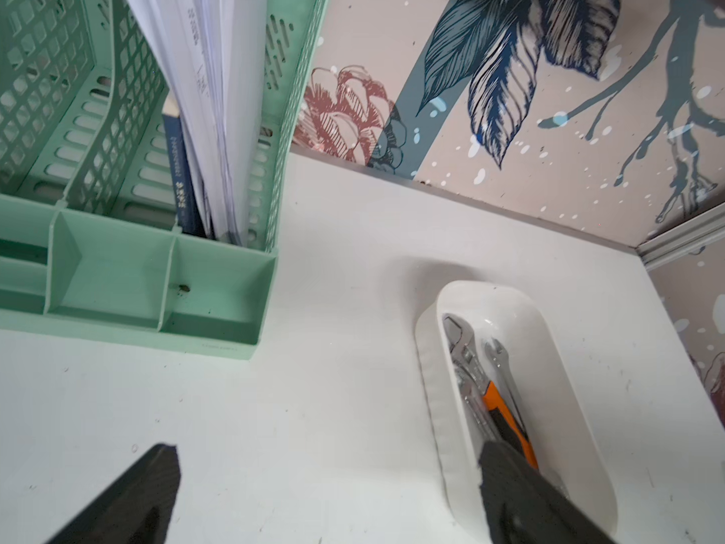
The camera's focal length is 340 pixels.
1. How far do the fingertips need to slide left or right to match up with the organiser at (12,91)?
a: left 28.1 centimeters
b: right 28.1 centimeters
a
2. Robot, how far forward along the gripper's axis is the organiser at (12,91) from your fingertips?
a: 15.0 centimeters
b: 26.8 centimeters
b
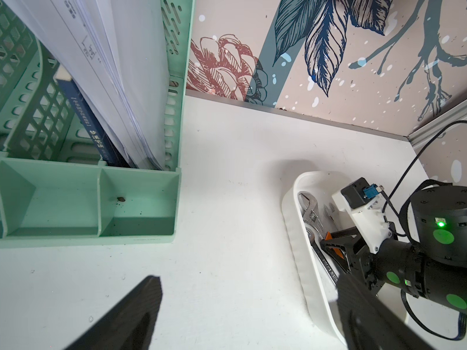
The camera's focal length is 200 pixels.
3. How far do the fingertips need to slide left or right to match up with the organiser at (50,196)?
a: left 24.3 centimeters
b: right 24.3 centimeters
a
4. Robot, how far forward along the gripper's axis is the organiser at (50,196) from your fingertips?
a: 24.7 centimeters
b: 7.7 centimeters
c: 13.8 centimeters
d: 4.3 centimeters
c
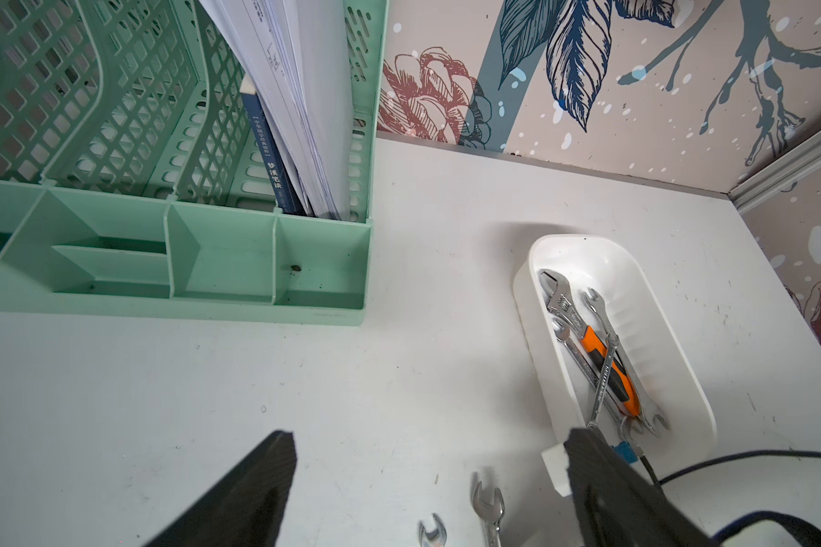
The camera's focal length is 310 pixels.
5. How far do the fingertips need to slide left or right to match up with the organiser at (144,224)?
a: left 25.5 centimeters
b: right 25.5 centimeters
a
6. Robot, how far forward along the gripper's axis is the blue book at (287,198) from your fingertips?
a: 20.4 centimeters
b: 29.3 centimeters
a
